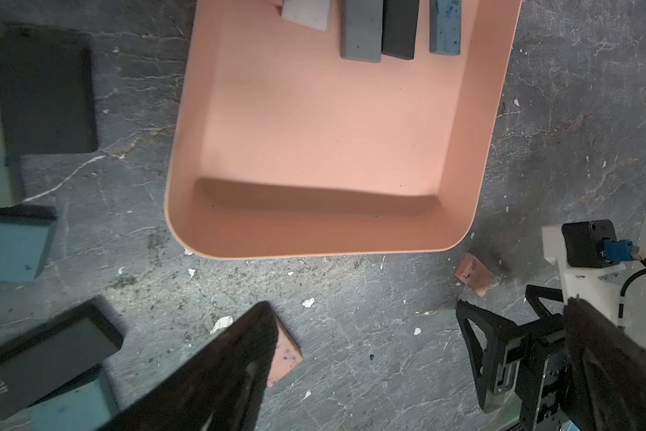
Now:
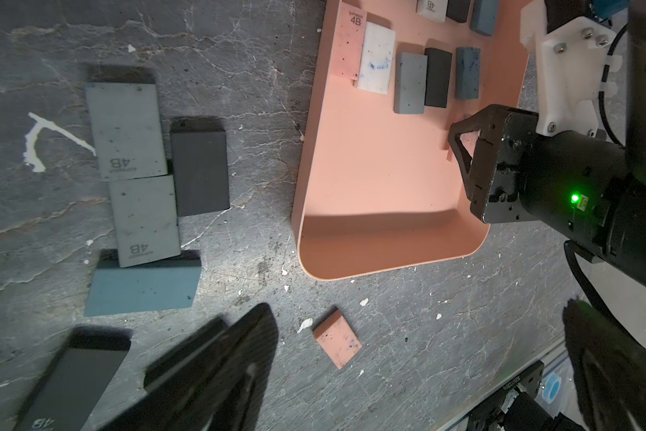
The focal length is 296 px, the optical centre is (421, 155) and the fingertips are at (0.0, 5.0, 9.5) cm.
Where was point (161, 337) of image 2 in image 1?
[1, 320]
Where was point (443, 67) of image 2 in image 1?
[408, 5]
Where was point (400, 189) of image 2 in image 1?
[356, 160]
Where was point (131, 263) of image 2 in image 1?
out of view
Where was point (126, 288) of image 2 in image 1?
out of view
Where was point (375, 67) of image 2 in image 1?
out of view
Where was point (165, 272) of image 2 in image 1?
out of view
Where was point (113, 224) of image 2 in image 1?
out of view
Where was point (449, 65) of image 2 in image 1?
[417, 4]
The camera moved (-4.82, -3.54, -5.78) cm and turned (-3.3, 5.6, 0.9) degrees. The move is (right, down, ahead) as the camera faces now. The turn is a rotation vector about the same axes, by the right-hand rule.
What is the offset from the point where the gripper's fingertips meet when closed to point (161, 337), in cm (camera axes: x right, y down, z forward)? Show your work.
Match in image 1: (1, 320)
Lens distortion: small
Without the rotation = (1, 320) rotated by (3.3, -5.6, -0.9) degrees = (-80, 330)
Parallax in x = -80 − 161 = -241 px
Pixels from centre = -80 − 421 = -501 px
Depth = (focal length × move right − pixels from centre × move ahead) / parallax = (296 × (-4.82) − (-501) × (-5.78)) / (-241) = (-1426.72 − 2895.78) / (-241) = -4322.5 / (-241) = 17.9 cm
Right of the camera ≈ -15.7 cm
Down from the camera ≈ 10.3 cm
From the fingertips = (right, down, depth) − fingertips = (-15.7, 10.3, 17.9) − (0.0, 5.0, 9.5) = (-15.7, 5.3, 8.4) cm
If I closed now, would that point be between the fingertips? no
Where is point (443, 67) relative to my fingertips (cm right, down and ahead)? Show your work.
Match in image 1: (408, 5)
Lens distortion: small
Without the rotation = (408, 5) rotated by (3.3, -5.6, -0.9) degrees = (375, -18)
Parallax in y = -18 − 67 = -85 px
Pixels from centre = -18 − 155 = -173 px
Depth = (focal length × move down − pixels from centre × move ahead) / parallax = (296 × (-3.54) − (-173) × (-5.78)) / (-85) = (-1047.84 − 999.94) / (-85) = -2047.78 / (-85) = 24.1 cm
Right of the camera ≈ 1.8 cm
Down from the camera ≈ -6.7 cm
From the fingertips = (right, down, depth) − fingertips = (1.8, -6.7, 24.1) − (0.0, 5.0, 9.5) = (1.8, -11.7, 14.6) cm
If I closed now, would that point be between the fingertips? no
